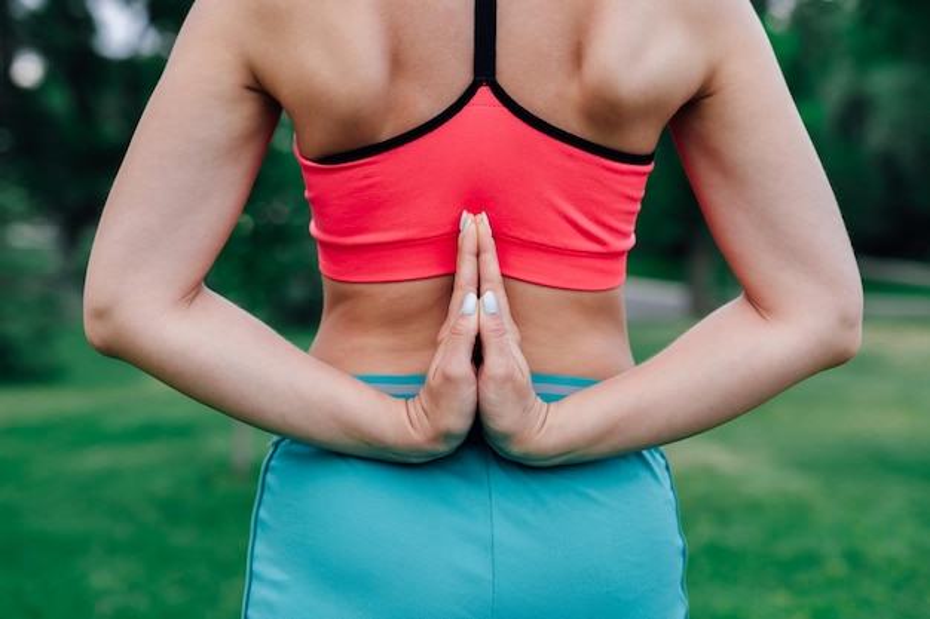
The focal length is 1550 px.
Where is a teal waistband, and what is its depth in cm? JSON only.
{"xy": [418, 380], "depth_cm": 119.4}
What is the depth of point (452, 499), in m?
1.158
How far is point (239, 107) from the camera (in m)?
1.141
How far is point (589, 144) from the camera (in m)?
1.142
